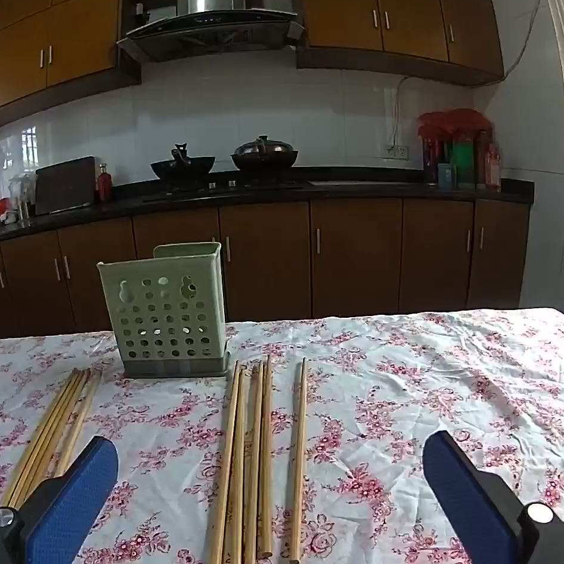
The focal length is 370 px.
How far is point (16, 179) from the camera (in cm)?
170.9
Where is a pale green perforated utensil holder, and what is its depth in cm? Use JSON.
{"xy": [164, 303], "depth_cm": 38.2}
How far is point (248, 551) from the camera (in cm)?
20.7
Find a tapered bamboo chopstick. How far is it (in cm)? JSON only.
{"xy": [217, 538], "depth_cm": 21.8}
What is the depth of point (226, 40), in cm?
143.4
